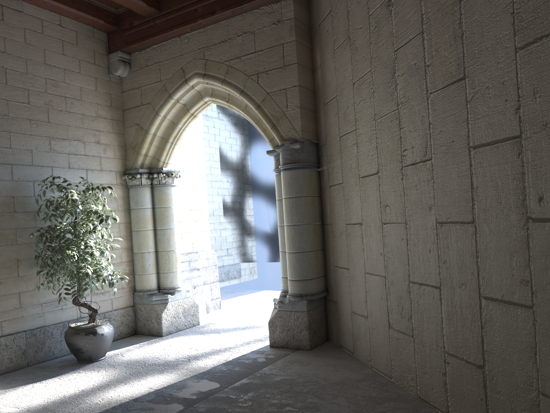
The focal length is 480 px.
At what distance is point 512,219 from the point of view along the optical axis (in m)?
1.96

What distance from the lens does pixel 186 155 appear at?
19.3ft

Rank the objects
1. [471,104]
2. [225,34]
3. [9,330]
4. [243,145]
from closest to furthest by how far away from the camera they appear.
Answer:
[471,104] < [9,330] < [225,34] < [243,145]

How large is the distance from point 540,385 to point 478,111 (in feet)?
3.85

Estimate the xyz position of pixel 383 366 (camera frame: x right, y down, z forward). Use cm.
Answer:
(73, 93, 321)

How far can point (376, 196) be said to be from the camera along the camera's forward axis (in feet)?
10.3

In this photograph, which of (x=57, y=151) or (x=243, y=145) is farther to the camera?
(x=243, y=145)

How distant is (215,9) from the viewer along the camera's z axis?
13.8ft

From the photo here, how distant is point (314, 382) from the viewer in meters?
3.19

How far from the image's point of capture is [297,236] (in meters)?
3.98

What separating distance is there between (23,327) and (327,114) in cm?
312

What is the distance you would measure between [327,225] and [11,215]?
8.76ft

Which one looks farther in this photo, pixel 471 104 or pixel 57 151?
pixel 57 151

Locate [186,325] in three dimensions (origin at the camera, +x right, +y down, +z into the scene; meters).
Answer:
(-0.96, 1.05, 5.15)

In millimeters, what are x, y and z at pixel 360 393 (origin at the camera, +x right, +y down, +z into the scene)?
(524, 1012, 2929)

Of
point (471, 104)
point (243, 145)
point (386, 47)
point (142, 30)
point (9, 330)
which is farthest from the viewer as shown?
point (243, 145)

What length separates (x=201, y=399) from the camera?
3.00 meters

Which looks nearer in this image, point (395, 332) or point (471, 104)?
point (471, 104)

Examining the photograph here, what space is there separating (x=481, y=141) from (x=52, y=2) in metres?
3.93

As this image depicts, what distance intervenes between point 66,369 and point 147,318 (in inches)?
45.0

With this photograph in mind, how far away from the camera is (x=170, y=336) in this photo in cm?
485

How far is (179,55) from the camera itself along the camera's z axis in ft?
15.1

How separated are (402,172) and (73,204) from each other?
287cm
